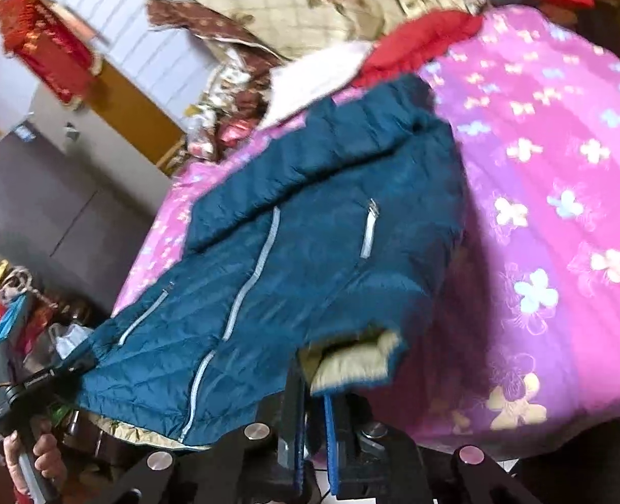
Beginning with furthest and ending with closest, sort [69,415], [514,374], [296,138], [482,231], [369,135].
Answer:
[69,415] → [296,138] → [369,135] → [482,231] → [514,374]

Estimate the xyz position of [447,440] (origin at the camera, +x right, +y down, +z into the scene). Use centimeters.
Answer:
(9.9, 13.0, 17.6)

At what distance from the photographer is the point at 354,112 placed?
1.334ft

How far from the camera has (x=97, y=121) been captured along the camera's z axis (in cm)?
143.9

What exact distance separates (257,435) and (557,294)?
0.771 ft

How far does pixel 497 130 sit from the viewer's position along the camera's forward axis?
0.337 m

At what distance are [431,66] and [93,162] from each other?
2.043 m

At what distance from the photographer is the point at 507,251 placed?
9.30 inches

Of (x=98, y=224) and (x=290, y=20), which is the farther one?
(x=98, y=224)

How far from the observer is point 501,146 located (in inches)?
12.43

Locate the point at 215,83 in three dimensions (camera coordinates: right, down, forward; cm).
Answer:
(-38.5, -71.5, 113.4)

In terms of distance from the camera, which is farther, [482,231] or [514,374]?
[482,231]

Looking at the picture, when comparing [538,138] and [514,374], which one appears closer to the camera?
[514,374]

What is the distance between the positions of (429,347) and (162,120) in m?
1.669

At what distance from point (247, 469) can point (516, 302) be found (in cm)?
22.9

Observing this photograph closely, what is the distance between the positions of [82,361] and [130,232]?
4.927 ft

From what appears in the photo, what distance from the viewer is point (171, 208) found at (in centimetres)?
107.7

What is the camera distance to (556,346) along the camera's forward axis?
163 millimetres

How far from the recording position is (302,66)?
903mm

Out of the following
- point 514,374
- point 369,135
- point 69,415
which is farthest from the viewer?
point 69,415

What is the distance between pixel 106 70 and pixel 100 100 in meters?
0.198

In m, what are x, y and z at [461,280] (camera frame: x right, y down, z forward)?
(0.132, 0.022, 0.251)

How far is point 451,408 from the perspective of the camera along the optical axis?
188 mm
